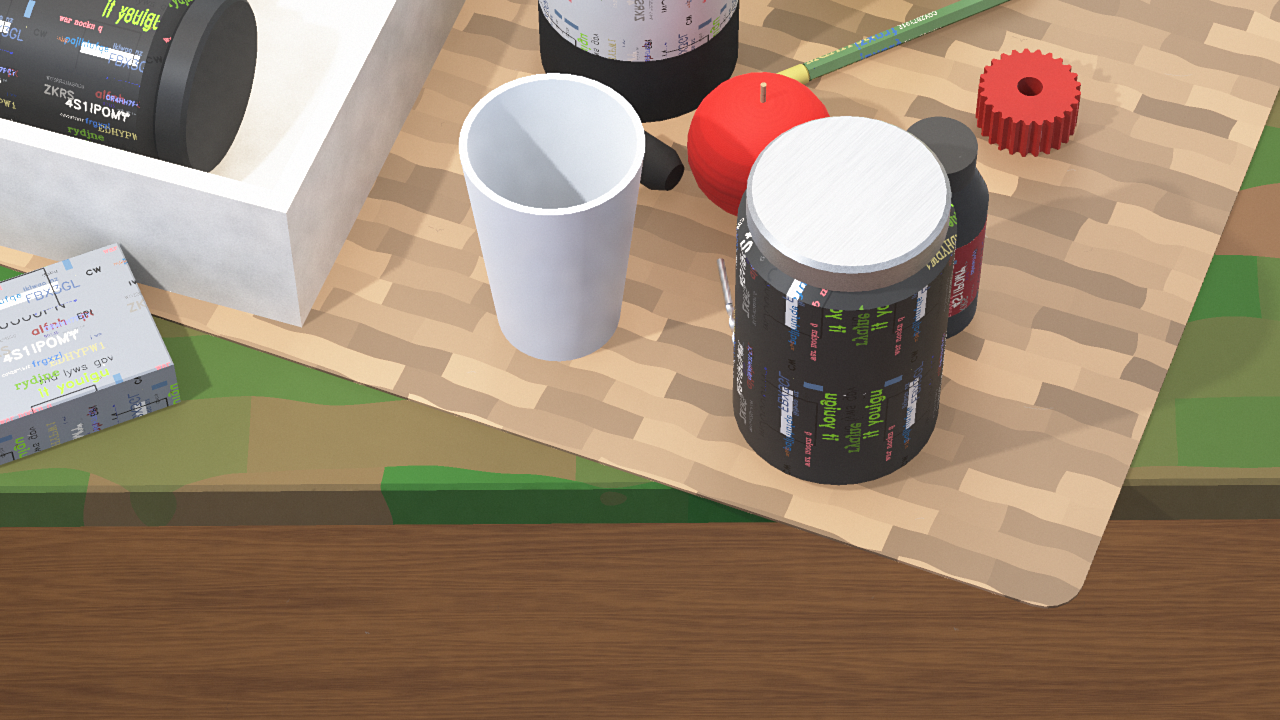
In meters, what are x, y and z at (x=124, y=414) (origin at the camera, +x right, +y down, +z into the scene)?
(-0.210, 0.022, 1.422)

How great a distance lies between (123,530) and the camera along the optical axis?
2228 mm

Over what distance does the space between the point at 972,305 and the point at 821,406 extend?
0.12 meters

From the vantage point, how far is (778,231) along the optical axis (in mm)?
1304

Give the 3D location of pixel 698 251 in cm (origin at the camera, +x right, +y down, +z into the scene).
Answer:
(2.5, -4.6, 147.8)

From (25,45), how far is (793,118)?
32.0cm

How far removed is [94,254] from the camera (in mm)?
1445

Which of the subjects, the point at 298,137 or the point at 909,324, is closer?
the point at 909,324

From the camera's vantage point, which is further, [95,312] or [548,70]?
[548,70]

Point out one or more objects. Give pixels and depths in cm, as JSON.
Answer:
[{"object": "jar", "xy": [842, 299], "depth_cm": 130.7}]

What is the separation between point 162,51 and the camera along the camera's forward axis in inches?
56.70

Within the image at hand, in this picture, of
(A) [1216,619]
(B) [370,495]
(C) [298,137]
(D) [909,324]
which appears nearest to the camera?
(D) [909,324]

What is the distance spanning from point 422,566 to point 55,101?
802mm

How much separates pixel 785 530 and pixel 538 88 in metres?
0.87

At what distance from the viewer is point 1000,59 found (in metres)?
1.51

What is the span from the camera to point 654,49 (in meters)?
1.49

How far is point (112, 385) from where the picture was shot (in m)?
1.41

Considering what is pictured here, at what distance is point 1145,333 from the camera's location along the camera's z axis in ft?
4.76
